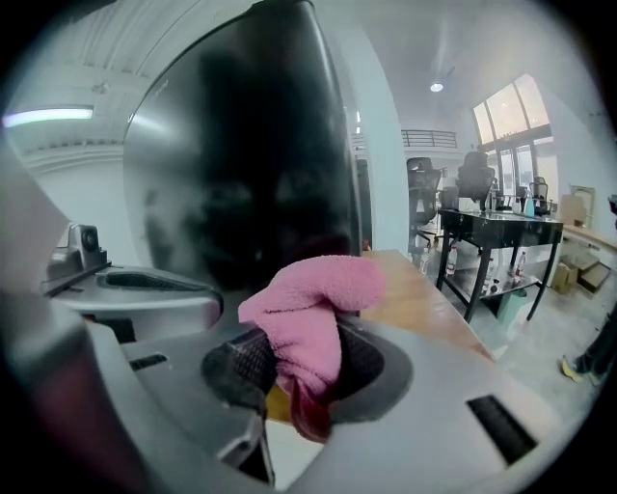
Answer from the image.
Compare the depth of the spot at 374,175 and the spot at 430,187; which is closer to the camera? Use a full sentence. For the spot at 374,175 versus the spot at 430,187, closer to the camera is the spot at 374,175.
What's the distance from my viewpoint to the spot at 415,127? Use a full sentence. The estimated depth of the spot at 415,127 from the camera is 419.1 cm.
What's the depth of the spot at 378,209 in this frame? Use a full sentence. The z-distance from the camera to the spot at 378,209 is 83.4 cm.
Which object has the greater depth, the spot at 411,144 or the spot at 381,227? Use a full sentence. Between the spot at 411,144 and the spot at 381,227, the object deeper in the scene is the spot at 411,144.
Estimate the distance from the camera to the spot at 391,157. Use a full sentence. The camera sees the spot at 391,157 at a depth of 71.9 cm.
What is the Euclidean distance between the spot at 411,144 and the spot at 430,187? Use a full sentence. The direct distance between the spot at 411,144 and the spot at 430,187 works out to 545.5 cm.
